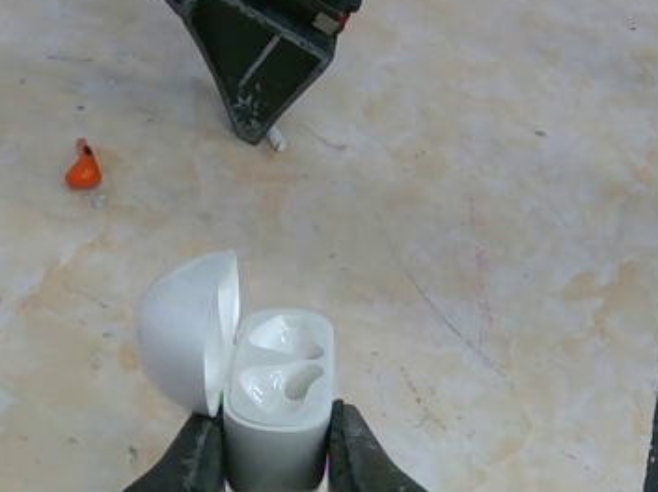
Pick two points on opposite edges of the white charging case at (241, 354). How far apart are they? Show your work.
Physical size ≈ 4.6 cm
Edge pixels: (177, 269), (323, 462)
Apparent size = √((323 - 177)² + (462 - 269)²) = 242 px
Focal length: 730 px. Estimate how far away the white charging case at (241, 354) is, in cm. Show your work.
Depth = focal length · physical size / apparent size = 730 · 4.6 / 242 = 13.9 cm
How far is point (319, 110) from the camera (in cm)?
38.9
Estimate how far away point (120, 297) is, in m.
0.307
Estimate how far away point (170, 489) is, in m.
0.100
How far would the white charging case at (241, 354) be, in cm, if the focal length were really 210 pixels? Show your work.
Depth = focal length · physical size / apparent size = 210 · 4.6 / 242 = 4.0 cm
